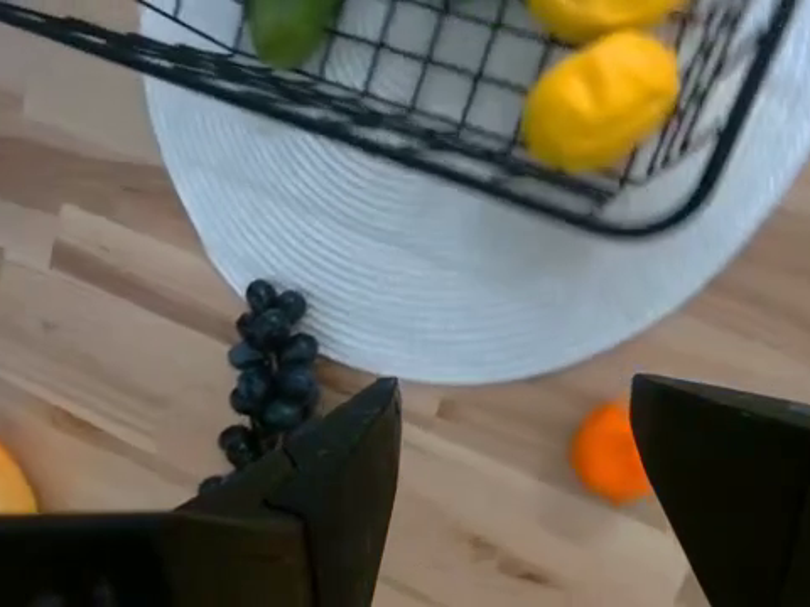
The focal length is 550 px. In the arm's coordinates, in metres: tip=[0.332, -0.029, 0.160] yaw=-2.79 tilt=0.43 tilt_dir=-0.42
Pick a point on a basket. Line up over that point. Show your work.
Basket: pixel (459, 145)
Where the gripper would land: (598, 322)
Error right in the picture ≈ -0.070 m
Error up in the picture ≈ 0.090 m
Picture right, in the arm's axes = (cos(yaw), sin(yaw)) = (cos(-2.79), sin(-2.79)) = (-0.939, -0.344)
Picture up, in the arm's axes = (-sin(yaw), cos(yaw)) = (0.344, -0.939)
Move = error right × picture right + error up × picture up = -0.070 × (-0.939, -0.344) + 0.090 × (0.344, -0.939) = (0.097, -0.060) m
Goal = tip + move = (0.332, -0.029) + (0.097, -0.060) = (0.429, -0.089) m
Length of the move = √(0.097² + (-0.060)²) = 0.114 m
Lined up to begin with (within 0.02 m)? 0.114 ≥ 0.02, so no
